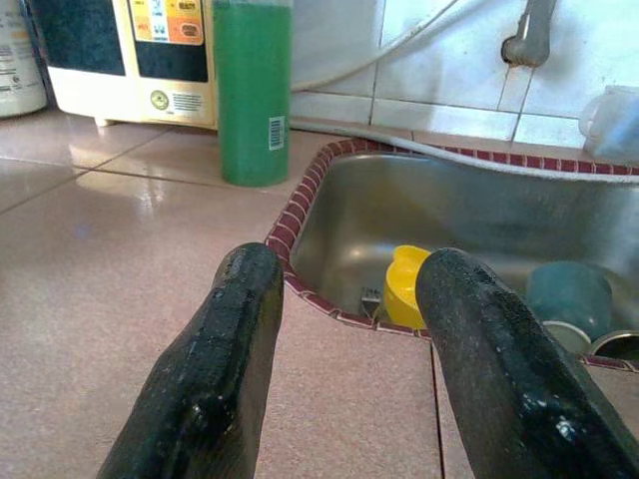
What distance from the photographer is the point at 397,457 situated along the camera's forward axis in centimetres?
13.9

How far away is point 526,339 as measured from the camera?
0.216ft

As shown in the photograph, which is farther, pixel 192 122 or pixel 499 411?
pixel 192 122

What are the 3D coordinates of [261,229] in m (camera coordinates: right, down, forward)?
(-0.041, -0.008, 0.276)

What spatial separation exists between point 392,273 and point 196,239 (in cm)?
22.1

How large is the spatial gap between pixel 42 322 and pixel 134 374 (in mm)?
60

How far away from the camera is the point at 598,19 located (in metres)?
0.46

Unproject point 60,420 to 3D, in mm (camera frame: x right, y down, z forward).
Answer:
(-94, 65, 143)

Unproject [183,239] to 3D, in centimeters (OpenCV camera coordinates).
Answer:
(-8.9, -0.1, 25.8)

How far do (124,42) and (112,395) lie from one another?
1.146 ft

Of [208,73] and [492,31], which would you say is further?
[492,31]

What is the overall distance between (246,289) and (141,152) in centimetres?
36.2

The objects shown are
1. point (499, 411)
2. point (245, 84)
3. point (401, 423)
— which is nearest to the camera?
point (499, 411)

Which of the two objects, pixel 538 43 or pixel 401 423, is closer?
pixel 401 423

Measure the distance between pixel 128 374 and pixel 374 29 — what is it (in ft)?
1.58

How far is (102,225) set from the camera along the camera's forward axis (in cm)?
26.7

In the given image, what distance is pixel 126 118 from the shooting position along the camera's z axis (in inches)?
16.29

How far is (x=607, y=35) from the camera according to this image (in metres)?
0.46

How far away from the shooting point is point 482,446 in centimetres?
6.9

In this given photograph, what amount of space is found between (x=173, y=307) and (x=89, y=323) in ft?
0.12

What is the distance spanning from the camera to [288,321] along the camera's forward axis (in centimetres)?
19.6

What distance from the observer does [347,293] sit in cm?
45.6

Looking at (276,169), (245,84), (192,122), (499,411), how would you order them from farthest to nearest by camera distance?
(192,122) → (276,169) → (245,84) → (499,411)
